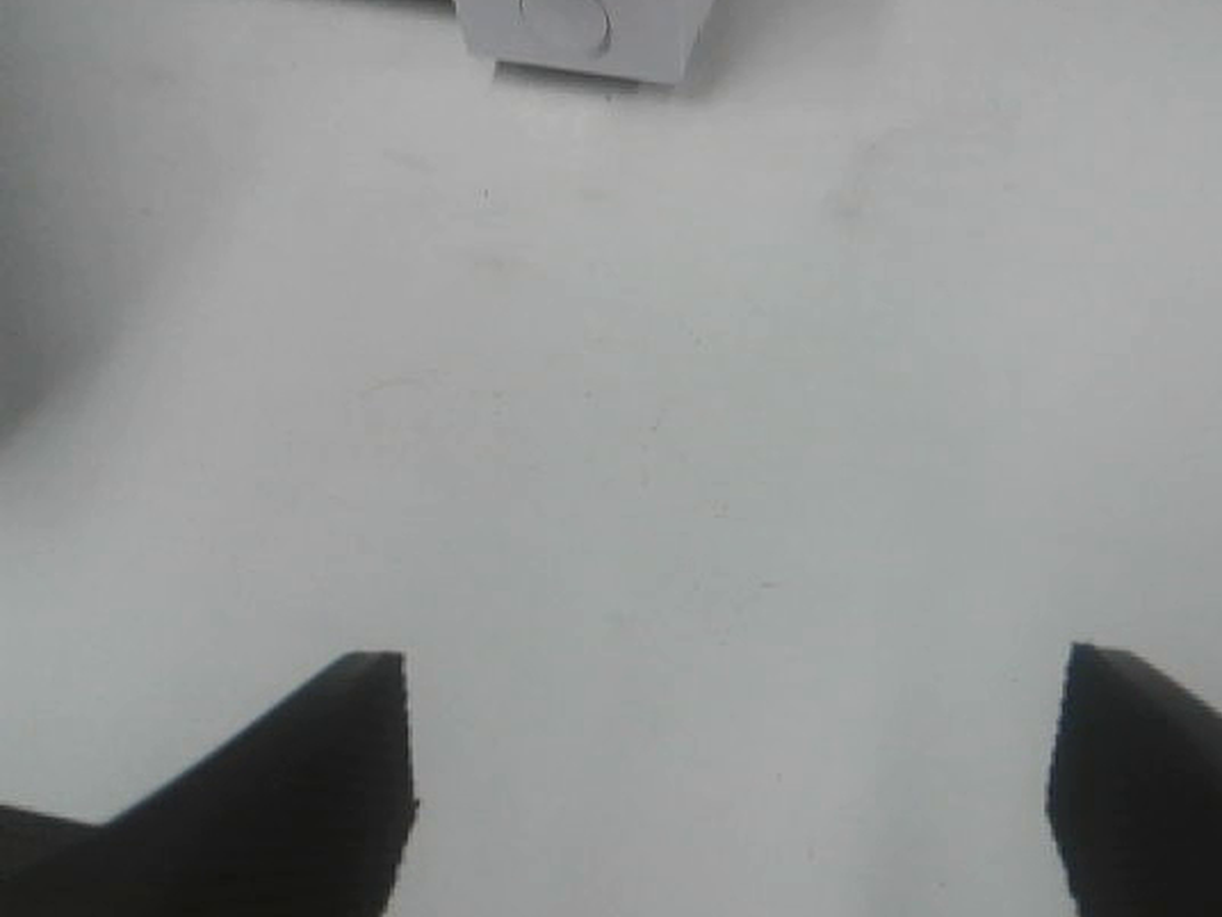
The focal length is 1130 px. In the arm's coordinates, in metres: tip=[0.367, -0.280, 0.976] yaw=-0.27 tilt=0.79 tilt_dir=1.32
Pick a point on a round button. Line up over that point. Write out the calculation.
Round button: at (564, 14)
Going straight down, the gripper lands at: (724, 881)
Gap right in the image ≈ -0.062 m
Gap up in the image ≈ 0.316 m
Image right, in the arm's axes = (cos(yaw), sin(yaw)) = (cos(-0.27), sin(-0.27)) = (0.964, -0.267)
Image up, in the arm's axes = (-sin(yaw), cos(yaw)) = (0.267, 0.964)
Move = gap right · image right + gap up · image up = -0.062 · (0.964, -0.267) + 0.316 · (0.267, 0.964) = (0.025, 0.321) m
Target = tip + move = (0.367, -0.280) + (0.025, 0.321) = (0.392, 0.041) m
Length of the move = √(0.025² + 0.321²) = 0.322 m
Lined up already (within 0.02 m)? 0.322 ≥ 0.02, so no
